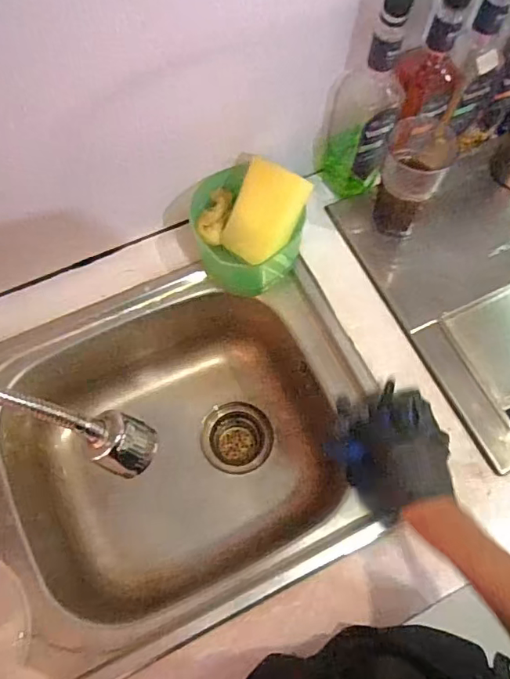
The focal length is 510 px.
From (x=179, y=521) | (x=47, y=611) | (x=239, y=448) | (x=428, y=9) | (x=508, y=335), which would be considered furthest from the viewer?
(x=239, y=448)

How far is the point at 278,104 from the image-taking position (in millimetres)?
750

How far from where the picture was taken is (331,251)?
2.452 feet

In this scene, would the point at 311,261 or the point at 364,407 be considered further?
the point at 311,261

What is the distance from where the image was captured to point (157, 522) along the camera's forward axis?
76.2 centimetres

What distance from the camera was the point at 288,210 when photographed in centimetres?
66.6

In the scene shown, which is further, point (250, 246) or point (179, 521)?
point (179, 521)

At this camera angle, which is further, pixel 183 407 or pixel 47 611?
pixel 183 407

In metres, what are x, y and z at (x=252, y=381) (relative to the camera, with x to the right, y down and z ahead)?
(-0.003, 0.069, 0.820)

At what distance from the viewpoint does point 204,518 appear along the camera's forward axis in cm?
77.1

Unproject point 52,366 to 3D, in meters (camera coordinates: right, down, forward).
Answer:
(-0.270, 0.037, 0.690)

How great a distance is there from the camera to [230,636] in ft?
1.778

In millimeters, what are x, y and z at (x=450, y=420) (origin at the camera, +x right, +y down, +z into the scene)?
(249, 104, 643)

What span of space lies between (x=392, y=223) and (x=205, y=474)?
464mm

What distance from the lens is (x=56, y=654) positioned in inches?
21.32

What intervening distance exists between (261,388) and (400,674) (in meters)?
0.450

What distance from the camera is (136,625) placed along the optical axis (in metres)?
0.548

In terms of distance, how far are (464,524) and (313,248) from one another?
1.375ft

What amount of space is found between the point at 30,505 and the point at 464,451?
58.0 centimetres

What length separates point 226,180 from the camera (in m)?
0.716

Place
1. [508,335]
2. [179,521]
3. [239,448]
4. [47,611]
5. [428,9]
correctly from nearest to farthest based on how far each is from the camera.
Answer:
[47,611], [428,9], [508,335], [179,521], [239,448]

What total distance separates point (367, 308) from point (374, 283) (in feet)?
0.133

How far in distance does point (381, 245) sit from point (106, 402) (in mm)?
464
